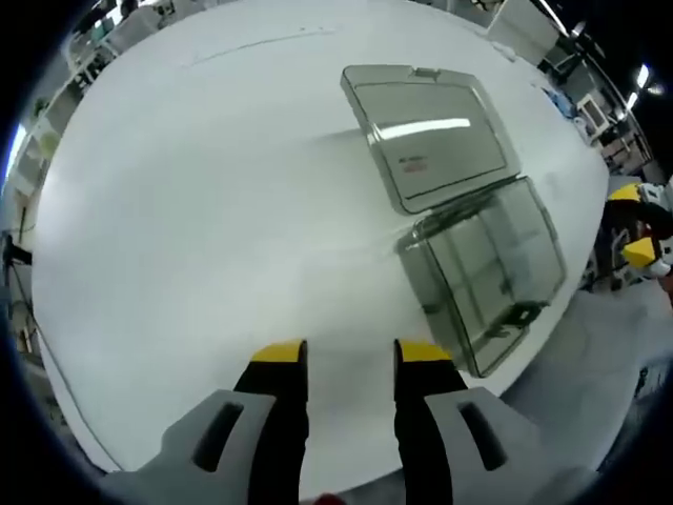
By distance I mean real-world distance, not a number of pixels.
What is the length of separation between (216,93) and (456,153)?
27.7cm

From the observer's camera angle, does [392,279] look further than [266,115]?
No

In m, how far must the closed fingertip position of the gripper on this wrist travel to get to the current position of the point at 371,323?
0.038

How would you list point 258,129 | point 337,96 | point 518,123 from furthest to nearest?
point 518,123
point 337,96
point 258,129

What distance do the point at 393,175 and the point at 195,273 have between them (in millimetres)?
162

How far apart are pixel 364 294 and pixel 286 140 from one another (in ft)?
0.492

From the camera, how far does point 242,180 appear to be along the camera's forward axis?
0.168m

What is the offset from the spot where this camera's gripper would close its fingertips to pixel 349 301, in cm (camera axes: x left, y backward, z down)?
(-0.5, -3.3, -1.0)

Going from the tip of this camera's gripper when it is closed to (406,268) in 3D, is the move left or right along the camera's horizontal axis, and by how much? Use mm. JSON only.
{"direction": "right", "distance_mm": 49}

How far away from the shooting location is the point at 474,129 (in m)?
0.167

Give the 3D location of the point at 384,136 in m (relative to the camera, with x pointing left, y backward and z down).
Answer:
(-0.026, -0.139, -0.074)

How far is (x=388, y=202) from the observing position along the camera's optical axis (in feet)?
0.600

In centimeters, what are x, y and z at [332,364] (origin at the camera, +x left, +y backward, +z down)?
(0.9, -14.3, 8.5)

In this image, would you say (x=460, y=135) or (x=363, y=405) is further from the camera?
(x=460, y=135)

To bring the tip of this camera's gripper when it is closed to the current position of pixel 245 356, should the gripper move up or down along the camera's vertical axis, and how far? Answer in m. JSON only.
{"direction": "down", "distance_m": 0.029}

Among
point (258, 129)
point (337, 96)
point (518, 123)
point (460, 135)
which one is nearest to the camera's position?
point (460, 135)

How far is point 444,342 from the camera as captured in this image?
14.2 centimetres

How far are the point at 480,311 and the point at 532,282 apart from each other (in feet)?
0.309

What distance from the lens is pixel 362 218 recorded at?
17.5cm

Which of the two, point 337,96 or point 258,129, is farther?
point 337,96

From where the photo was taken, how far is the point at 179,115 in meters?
0.178

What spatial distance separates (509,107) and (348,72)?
0.398 m

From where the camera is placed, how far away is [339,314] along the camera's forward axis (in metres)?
0.153

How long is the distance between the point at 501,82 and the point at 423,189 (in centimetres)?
51.9

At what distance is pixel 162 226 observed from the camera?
0.479ft

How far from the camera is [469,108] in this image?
0.542 ft

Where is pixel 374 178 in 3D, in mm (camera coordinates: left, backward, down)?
(-25, -187, -57)
